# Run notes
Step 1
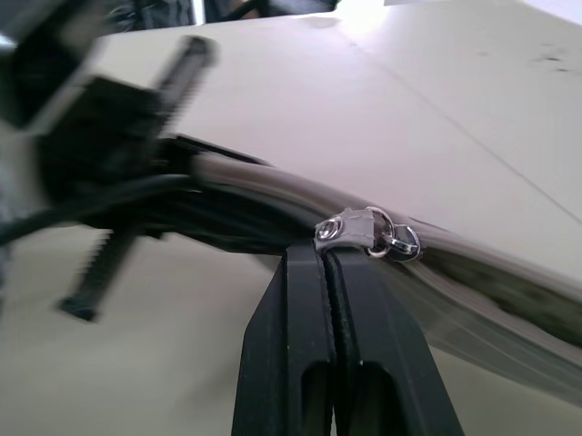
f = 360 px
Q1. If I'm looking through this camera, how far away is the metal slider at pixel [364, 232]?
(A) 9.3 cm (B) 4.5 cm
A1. A

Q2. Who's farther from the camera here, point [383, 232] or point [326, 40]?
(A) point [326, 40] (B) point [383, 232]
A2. A

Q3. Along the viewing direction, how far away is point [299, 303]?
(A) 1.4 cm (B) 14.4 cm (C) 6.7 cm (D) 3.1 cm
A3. C

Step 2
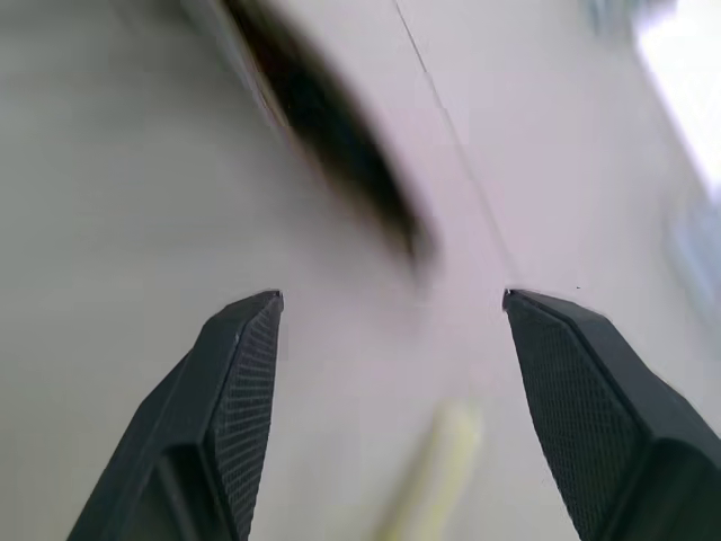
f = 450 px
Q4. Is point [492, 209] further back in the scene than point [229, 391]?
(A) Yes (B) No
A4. A

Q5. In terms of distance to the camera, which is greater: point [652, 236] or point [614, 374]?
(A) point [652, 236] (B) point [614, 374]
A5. A

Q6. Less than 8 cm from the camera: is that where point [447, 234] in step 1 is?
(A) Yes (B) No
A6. B

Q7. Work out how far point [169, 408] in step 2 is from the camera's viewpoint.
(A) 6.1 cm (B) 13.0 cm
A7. A

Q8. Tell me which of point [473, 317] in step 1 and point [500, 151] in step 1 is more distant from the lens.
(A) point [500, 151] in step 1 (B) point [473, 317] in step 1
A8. A

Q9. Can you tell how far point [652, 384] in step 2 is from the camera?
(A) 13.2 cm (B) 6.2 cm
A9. B

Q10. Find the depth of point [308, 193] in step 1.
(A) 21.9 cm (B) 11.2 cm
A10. B

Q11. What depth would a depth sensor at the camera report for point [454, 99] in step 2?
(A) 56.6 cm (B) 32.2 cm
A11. B

